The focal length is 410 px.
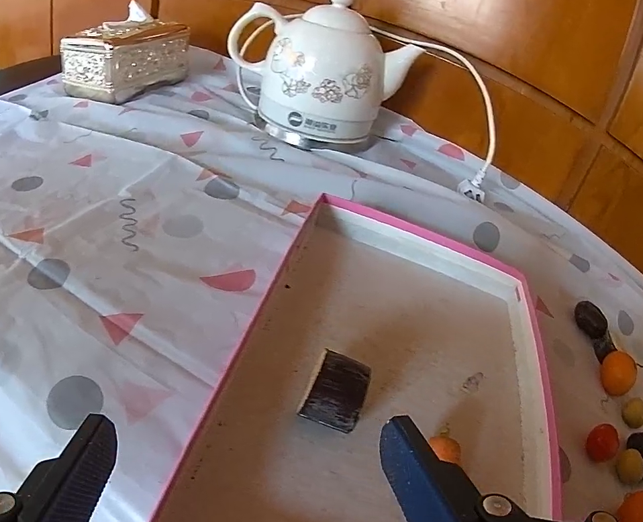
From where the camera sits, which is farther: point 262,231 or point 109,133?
point 109,133

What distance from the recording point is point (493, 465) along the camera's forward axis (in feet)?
0.69

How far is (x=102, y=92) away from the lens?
0.48 m

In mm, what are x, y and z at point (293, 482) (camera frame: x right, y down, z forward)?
(-10, 104, 175)

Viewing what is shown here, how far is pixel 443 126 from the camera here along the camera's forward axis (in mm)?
565

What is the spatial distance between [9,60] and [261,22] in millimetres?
976

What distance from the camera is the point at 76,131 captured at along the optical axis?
15.81 inches

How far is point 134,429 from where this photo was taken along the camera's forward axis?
0.17 m

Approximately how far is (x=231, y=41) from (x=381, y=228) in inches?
12.75

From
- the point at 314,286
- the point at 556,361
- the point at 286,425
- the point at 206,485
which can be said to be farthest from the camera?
the point at 556,361

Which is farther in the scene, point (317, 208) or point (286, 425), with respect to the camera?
point (317, 208)

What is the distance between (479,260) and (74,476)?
0.33 metres

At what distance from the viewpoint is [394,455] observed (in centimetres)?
10.4

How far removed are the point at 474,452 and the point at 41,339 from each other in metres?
0.26

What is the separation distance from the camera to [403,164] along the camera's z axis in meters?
0.52

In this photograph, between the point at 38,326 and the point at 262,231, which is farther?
the point at 262,231

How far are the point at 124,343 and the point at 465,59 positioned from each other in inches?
19.67

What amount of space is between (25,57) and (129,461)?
1251mm

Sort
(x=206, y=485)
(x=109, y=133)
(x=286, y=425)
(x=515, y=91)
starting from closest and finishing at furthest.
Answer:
1. (x=206, y=485)
2. (x=286, y=425)
3. (x=109, y=133)
4. (x=515, y=91)

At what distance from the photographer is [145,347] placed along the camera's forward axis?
21.2cm

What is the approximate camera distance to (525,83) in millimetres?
485

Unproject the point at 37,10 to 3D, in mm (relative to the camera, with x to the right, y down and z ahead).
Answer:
(-704, -710, 756)

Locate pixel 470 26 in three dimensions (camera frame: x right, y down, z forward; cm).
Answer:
(21.8, -32.2, 47.7)
